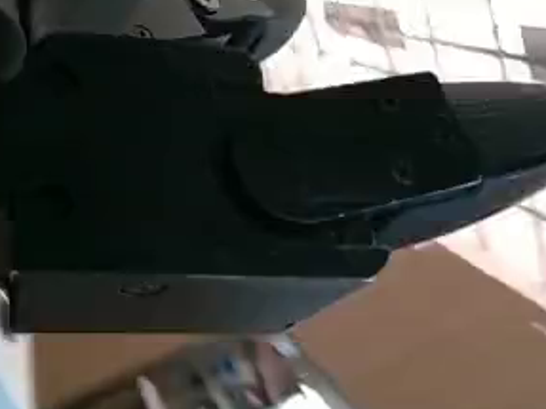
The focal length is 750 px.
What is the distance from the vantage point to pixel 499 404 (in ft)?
8.09

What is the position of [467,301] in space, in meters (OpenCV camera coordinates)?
(0.772, 0.384, 3.035)

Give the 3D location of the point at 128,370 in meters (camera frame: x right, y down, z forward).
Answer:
(-0.689, 0.782, 3.564)

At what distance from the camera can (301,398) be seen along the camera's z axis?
3314 millimetres

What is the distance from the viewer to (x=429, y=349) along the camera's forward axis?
283.8cm

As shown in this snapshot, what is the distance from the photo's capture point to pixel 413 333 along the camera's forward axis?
295.2 centimetres

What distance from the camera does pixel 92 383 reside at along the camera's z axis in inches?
138.13

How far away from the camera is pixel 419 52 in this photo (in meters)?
3.81

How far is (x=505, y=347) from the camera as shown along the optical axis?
8.898 ft

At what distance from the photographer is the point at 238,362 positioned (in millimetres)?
3650

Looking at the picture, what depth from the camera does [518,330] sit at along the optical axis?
9.125ft
